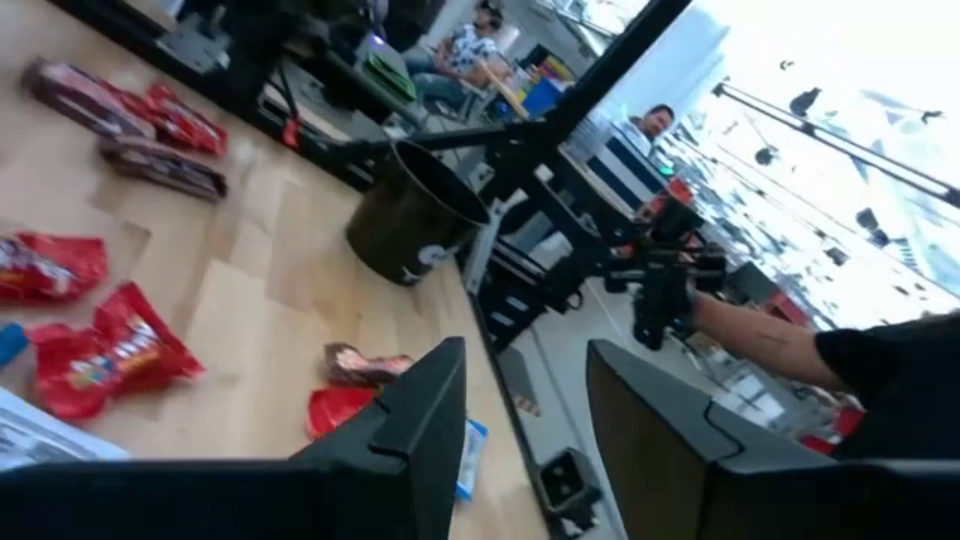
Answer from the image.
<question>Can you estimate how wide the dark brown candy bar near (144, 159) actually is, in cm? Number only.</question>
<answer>2.9</answer>
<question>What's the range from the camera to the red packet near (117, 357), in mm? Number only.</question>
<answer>249</answer>
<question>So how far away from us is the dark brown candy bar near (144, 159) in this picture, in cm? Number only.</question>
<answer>37.6</answer>
